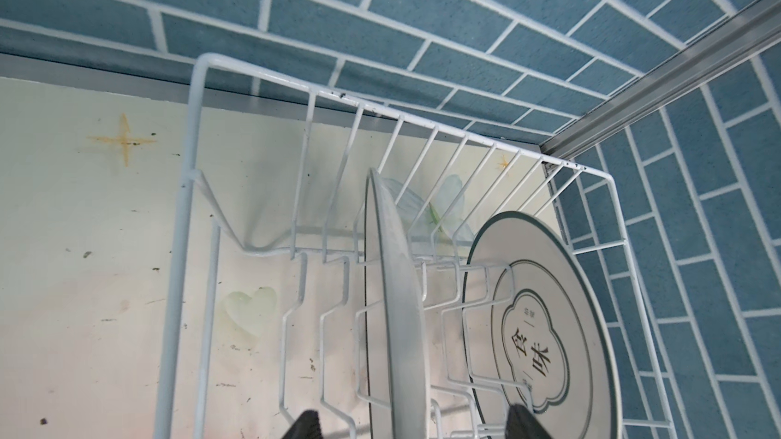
closest to claw, the dish rack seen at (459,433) or the round plate seen at (536,337) ... the round plate
